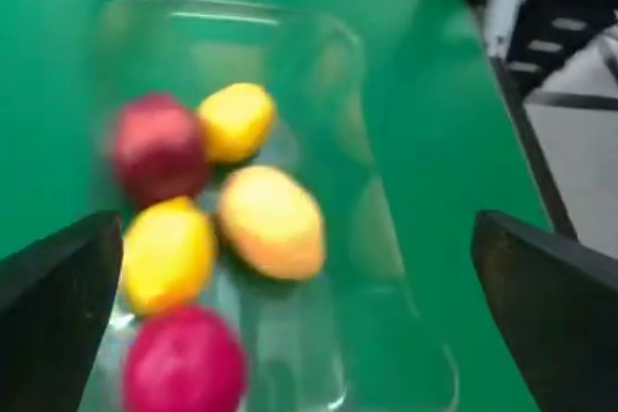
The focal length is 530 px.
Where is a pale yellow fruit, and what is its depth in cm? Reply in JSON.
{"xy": [272, 222], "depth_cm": 32.0}
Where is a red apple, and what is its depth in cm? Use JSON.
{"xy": [160, 158], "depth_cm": 31.5}
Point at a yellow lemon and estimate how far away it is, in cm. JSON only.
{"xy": [236, 109], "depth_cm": 36.8}
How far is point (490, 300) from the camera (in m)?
0.101
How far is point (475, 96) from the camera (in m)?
0.513
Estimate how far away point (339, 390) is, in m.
0.335
